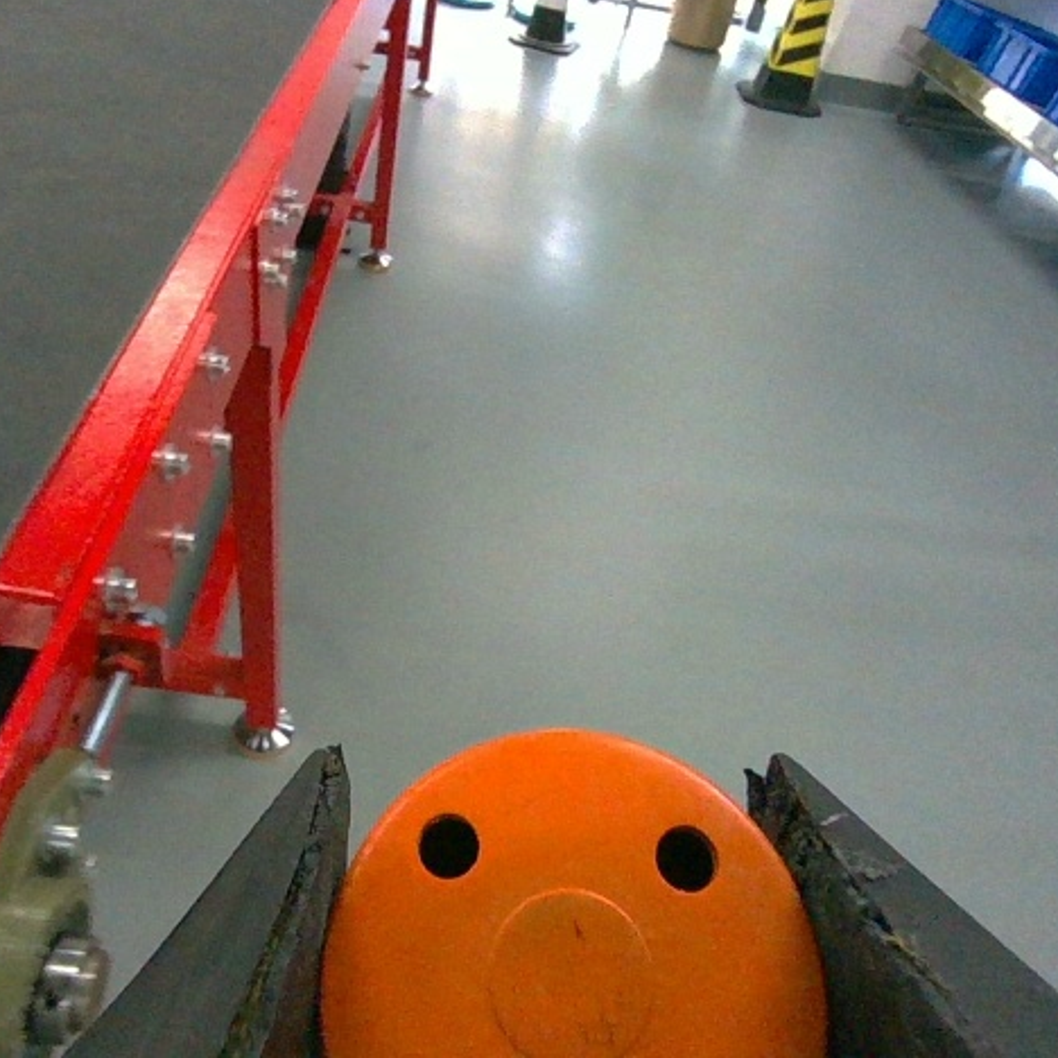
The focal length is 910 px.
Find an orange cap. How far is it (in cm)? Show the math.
Pixel: (564, 898)
Edge pixels: (342, 894), (796, 894)
Size in the image = 796 − 342 = 454 px
Real size ≈ 4.2 cm
Depth = focal length × real size ÷ size in the image = 910 × 4.2 ÷ 454 = 8.4 cm
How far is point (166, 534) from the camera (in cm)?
43.8
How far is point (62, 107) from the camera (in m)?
0.694
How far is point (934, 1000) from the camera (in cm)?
6.7
